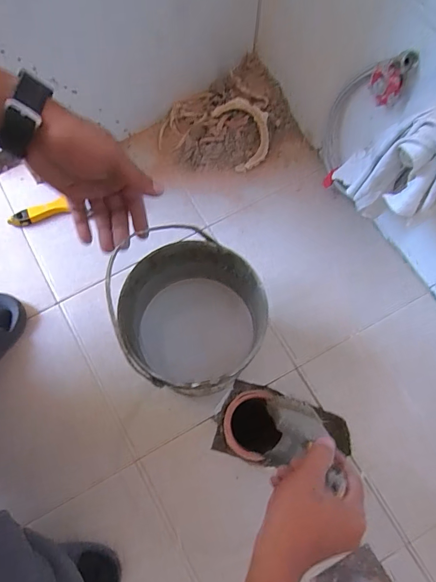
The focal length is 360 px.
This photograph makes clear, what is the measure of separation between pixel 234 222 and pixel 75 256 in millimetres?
294

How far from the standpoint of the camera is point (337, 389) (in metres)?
0.59

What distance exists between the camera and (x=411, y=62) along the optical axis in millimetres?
484

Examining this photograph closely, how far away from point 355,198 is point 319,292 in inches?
6.31

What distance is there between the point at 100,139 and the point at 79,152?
0.075 feet

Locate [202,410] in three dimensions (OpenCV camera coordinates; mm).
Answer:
(-25, 196, 565)

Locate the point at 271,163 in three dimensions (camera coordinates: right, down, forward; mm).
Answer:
(104, -244, 739)

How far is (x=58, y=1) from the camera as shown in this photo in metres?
0.61

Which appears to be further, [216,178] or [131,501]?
[216,178]

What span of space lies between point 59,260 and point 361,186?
0.51m

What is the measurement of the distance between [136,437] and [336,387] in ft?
1.10

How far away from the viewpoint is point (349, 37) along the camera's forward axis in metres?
0.62

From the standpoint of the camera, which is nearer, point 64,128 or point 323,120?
point 64,128

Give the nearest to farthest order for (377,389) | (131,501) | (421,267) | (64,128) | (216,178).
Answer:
(64,128) < (131,501) < (377,389) < (421,267) < (216,178)

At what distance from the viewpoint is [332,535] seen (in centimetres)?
31.1

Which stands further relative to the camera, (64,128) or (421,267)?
(421,267)

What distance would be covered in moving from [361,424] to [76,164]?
54.1 cm

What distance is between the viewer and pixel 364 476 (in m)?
0.54

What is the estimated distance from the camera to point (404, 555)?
50.8 cm

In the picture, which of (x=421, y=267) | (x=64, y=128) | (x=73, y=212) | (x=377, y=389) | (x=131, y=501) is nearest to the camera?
(x=64, y=128)

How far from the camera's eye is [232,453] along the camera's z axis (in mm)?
552

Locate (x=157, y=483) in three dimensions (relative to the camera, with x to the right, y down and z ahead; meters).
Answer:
(-0.094, 0.300, 0.527)

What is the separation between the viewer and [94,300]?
2.060 ft
